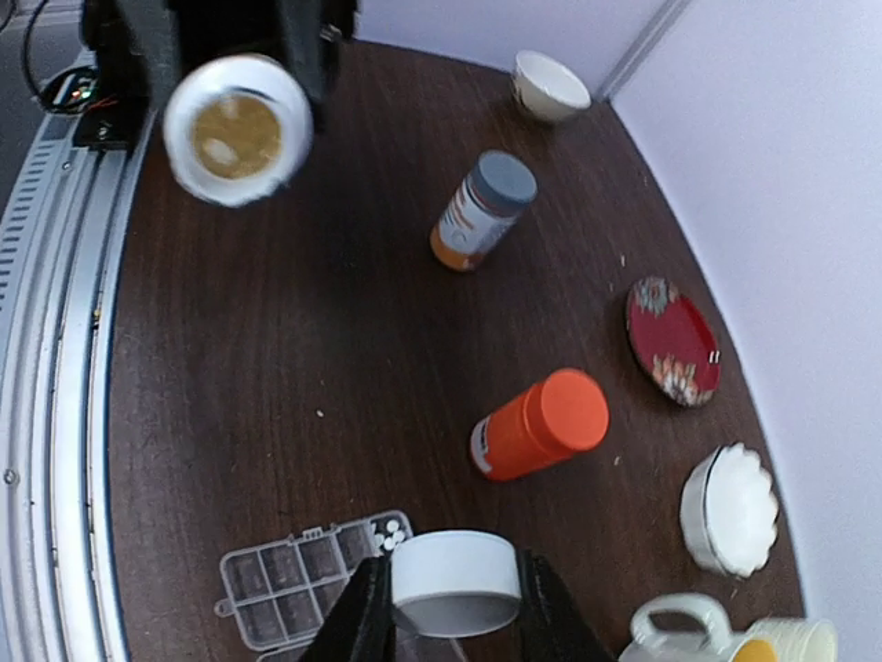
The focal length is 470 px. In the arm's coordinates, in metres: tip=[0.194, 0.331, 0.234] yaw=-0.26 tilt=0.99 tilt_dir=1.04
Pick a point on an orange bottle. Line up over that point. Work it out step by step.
Orange bottle: at (558, 419)
Spot straight below the gripper: (455, 578)
Offset right in the image: about 0.116 m
Offset up in the image: about 0.087 m
Image right, in the arm's axes = (cos(yaw), sin(yaw)) = (cos(-0.26), sin(-0.26)) = (0.966, -0.257)
Image up, in the arm's axes = (-sin(yaw), cos(yaw)) = (0.257, 0.966)
Move = offset right * image right + offset up * image up = 0.116 * (0.966, -0.257) + 0.087 * (0.257, 0.966) = (0.134, 0.054) m
New position = tip + move = (0.194, 0.331) + (0.134, 0.054) = (0.328, 0.385) m
Length of the move = sqrt(0.134^2 + 0.054^2) = 0.144 m
Lined up to begin with (within 0.02 m)? 0.144 >= 0.02, so no
